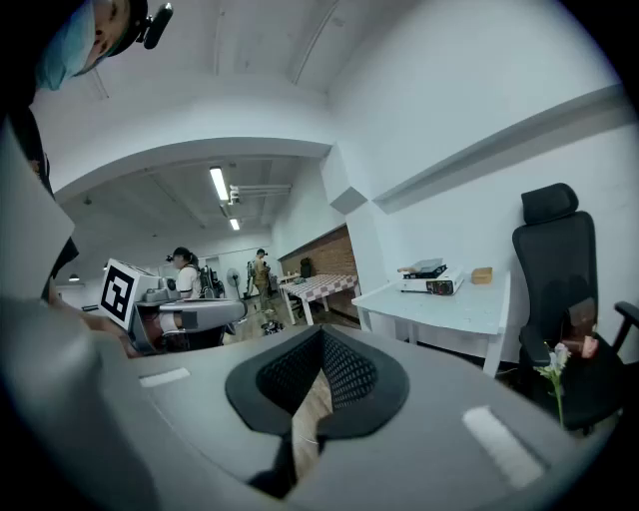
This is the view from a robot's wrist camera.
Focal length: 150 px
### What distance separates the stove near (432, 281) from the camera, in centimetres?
about 63.6 cm

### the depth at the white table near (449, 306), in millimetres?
about 482 mm

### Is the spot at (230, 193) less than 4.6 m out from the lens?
yes

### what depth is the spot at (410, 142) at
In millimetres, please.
about 808 mm

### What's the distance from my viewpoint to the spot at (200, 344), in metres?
about 0.114 m

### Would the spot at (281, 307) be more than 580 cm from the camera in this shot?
no

